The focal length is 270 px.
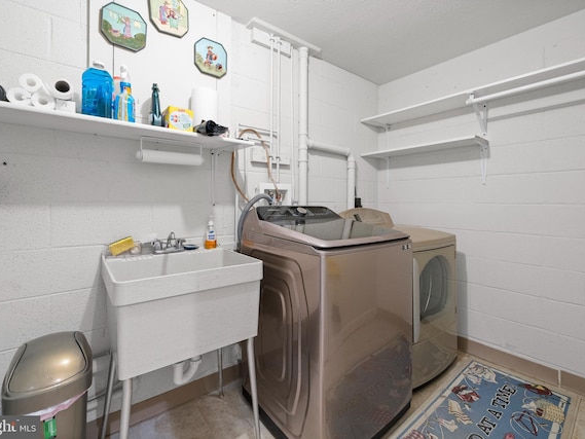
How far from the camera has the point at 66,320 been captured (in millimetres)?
1323

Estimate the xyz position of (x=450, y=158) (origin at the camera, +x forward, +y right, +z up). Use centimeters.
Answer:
(229, 135, 51)

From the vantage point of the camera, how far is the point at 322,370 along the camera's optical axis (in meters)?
1.10

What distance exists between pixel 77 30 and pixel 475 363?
318 centimetres

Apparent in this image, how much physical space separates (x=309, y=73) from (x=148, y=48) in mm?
1243

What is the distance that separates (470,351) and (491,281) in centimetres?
59

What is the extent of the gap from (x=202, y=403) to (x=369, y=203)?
2151 mm

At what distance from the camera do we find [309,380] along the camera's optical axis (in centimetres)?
116

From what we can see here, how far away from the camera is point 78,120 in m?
1.15

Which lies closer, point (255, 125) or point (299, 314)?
point (299, 314)

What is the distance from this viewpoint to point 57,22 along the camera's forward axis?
4.21ft

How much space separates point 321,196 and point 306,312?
1368mm

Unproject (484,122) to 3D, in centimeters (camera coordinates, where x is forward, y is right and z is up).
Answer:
(206, 148, 74)

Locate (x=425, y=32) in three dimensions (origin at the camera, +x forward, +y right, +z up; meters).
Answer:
(1.94, 0.95, 1.34)

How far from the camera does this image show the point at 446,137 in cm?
234

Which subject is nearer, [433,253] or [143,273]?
[143,273]

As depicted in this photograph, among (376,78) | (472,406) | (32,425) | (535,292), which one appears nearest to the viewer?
(32,425)

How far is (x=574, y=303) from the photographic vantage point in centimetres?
170

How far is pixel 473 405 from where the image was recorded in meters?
1.56

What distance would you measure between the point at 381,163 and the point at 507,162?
1092 mm

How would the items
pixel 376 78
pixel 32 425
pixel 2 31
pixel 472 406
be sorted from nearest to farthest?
pixel 32 425 < pixel 2 31 < pixel 472 406 < pixel 376 78

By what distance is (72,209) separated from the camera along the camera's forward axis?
1.33 m

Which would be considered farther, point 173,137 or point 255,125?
point 255,125
